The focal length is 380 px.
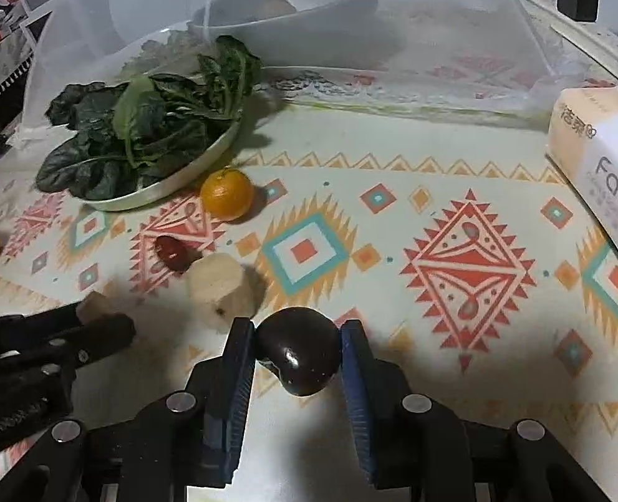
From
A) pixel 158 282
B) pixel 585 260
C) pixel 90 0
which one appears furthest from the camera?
pixel 90 0

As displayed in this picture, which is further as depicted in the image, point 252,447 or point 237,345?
point 252,447

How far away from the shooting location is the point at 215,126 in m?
0.263

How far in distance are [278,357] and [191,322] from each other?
0.343 ft

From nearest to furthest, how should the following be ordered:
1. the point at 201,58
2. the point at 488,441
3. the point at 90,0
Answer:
the point at 488,441 → the point at 201,58 → the point at 90,0

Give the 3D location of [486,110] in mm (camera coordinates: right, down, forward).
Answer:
(131, -100, 245)

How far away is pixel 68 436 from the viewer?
0.062m

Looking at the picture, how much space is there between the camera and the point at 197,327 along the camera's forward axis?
0.659 ft

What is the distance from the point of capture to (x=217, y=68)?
262 mm

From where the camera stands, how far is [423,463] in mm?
64

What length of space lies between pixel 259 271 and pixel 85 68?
0.432m

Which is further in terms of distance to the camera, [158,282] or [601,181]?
[158,282]

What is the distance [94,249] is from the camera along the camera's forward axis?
0.257 meters

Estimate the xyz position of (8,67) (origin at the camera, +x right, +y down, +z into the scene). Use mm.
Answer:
(-1236, -740, 1078)

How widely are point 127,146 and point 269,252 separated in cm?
14.2

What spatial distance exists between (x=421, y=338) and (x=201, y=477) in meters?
0.129

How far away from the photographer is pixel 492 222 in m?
0.203

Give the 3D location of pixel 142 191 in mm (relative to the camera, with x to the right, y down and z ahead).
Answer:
(-118, -41, 252)

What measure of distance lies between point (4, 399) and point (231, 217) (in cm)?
17.1

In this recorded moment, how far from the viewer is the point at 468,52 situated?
241 mm

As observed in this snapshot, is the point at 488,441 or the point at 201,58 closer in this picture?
the point at 488,441

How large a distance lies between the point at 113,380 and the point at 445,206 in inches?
8.56

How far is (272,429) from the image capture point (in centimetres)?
16.0
